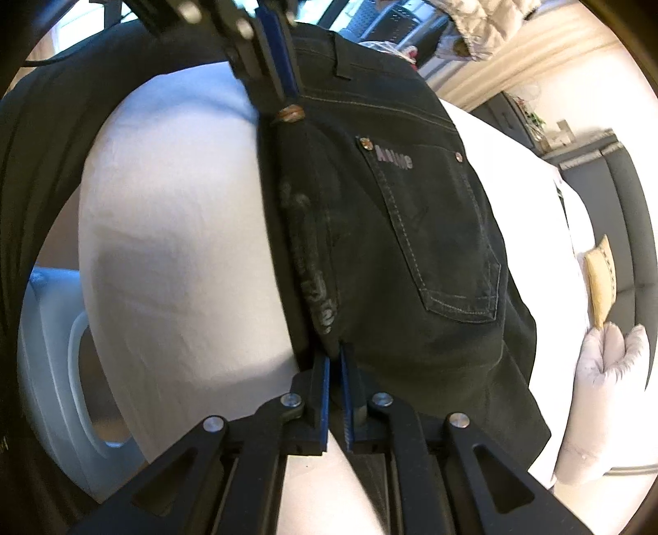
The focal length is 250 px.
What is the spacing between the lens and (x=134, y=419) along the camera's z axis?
7.7cm

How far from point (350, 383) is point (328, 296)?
1.78 inches

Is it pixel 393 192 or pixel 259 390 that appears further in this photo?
pixel 393 192

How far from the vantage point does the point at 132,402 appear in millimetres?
78

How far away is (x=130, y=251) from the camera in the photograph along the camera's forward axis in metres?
0.087

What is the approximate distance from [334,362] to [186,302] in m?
0.073

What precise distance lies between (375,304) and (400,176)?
0.090 meters

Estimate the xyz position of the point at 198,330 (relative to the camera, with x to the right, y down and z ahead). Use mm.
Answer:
(-58, 20, 99)

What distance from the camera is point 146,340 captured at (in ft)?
0.285

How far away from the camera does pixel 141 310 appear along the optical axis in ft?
0.286

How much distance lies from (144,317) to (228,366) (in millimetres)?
44

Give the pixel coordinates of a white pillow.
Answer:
(605,395)

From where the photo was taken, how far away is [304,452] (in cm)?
6.7

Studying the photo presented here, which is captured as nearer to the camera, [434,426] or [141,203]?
[434,426]

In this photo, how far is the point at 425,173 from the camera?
0.558ft

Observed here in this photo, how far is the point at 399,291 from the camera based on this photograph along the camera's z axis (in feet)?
0.453

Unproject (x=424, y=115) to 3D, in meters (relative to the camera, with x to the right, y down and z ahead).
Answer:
(0.089, -0.159, 0.185)

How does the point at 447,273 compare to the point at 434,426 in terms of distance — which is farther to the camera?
the point at 447,273
